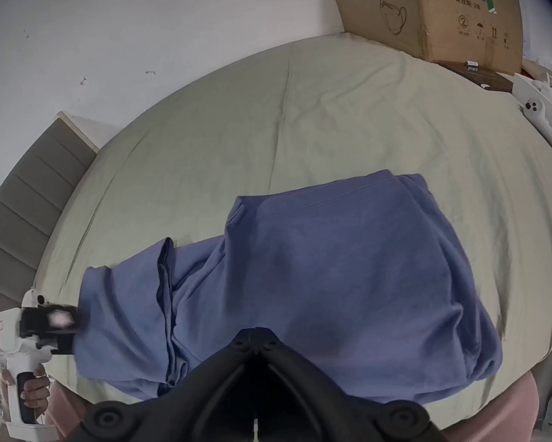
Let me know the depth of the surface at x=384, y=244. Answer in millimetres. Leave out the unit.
144
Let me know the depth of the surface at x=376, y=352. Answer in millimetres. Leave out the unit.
109
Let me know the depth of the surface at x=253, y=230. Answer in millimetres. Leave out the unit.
182
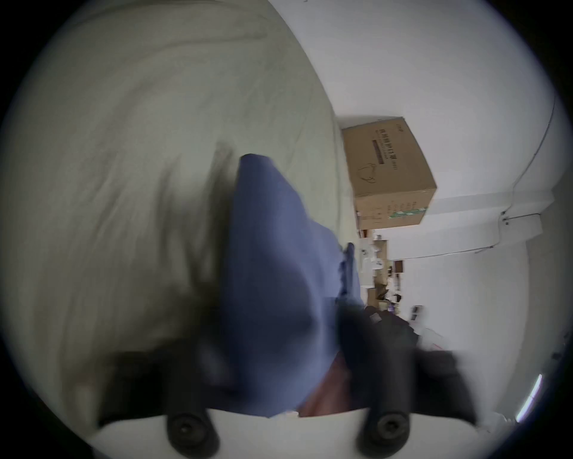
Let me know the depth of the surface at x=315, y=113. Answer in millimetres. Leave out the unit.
372
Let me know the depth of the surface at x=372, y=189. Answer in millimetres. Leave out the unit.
815
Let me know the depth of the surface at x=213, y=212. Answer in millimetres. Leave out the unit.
96
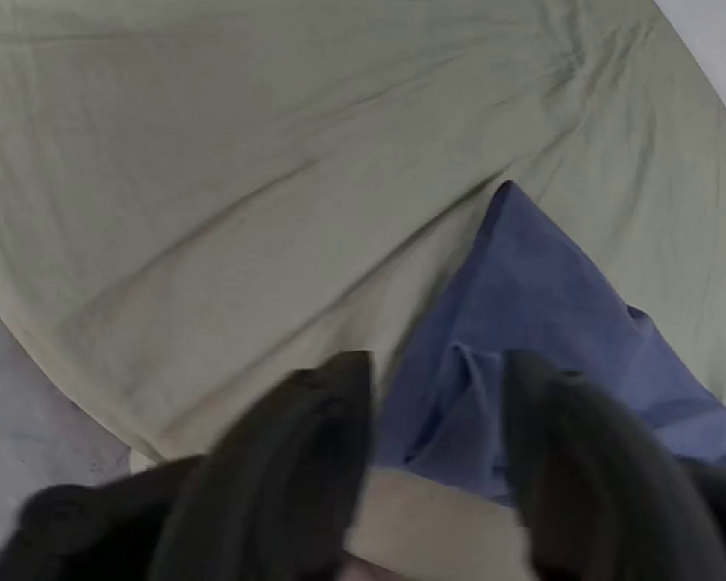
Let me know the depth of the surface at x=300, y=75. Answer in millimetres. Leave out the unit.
187
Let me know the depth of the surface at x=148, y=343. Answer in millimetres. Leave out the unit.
138
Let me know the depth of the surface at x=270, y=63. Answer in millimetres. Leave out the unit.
180
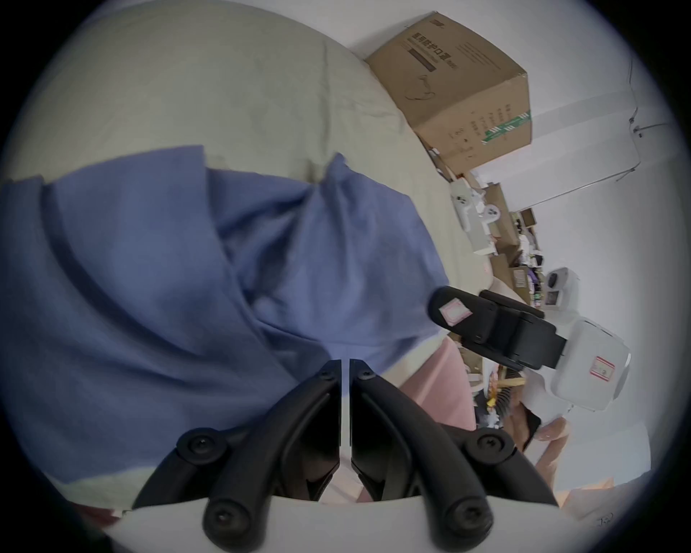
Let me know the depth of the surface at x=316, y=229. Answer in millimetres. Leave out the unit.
139
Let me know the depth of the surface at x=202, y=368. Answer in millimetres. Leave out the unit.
81
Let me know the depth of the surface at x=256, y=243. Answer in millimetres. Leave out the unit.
114
